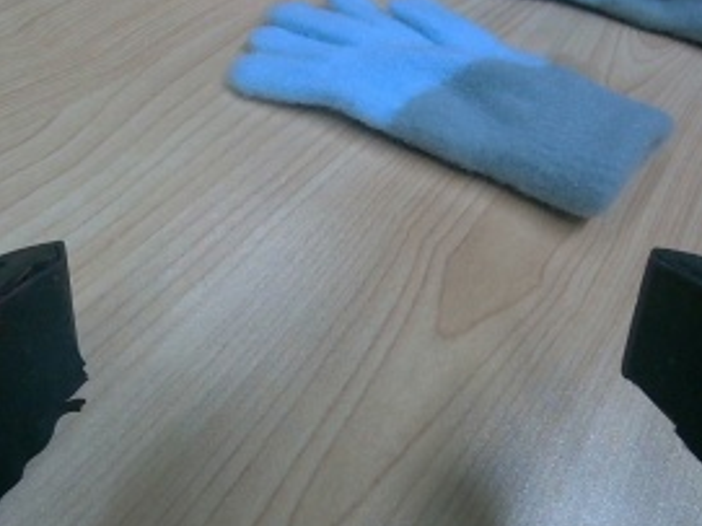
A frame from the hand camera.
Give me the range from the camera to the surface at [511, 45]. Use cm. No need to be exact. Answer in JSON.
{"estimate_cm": 22}

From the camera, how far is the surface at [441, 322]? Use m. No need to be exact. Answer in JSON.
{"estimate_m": 0.14}

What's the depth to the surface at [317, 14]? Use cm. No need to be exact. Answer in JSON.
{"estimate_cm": 20}

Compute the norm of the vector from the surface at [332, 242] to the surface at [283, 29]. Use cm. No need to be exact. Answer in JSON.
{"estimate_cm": 9}

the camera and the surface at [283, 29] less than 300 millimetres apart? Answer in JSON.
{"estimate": true}

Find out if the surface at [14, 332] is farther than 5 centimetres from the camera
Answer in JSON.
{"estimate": true}

